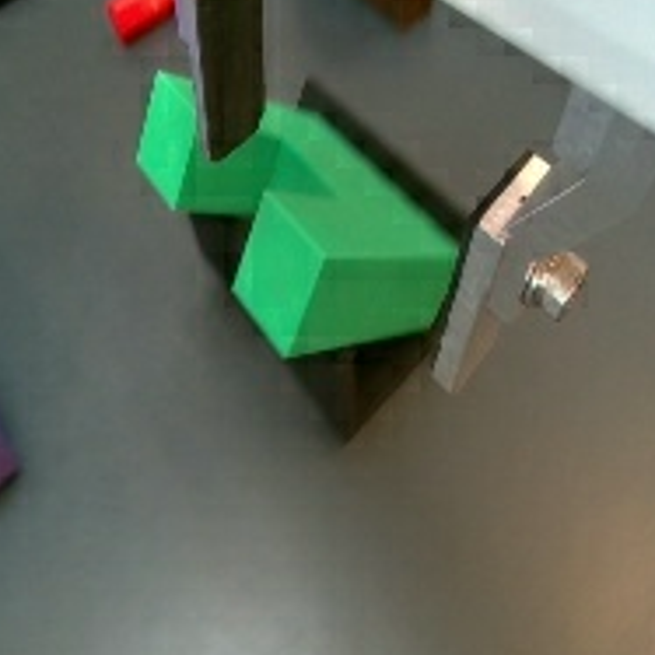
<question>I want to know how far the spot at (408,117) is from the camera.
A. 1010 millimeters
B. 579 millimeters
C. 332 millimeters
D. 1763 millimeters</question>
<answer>C. 332 millimeters</answer>
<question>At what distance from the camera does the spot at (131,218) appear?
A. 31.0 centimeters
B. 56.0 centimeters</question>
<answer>A. 31.0 centimeters</answer>
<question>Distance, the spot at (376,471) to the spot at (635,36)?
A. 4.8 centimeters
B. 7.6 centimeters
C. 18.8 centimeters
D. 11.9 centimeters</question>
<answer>C. 18.8 centimeters</answer>
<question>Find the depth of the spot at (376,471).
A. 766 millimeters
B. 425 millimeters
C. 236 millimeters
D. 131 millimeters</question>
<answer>C. 236 millimeters</answer>
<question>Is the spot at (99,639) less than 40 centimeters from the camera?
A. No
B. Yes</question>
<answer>B. Yes</answer>
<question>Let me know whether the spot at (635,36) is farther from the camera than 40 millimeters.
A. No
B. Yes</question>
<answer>B. Yes</answer>
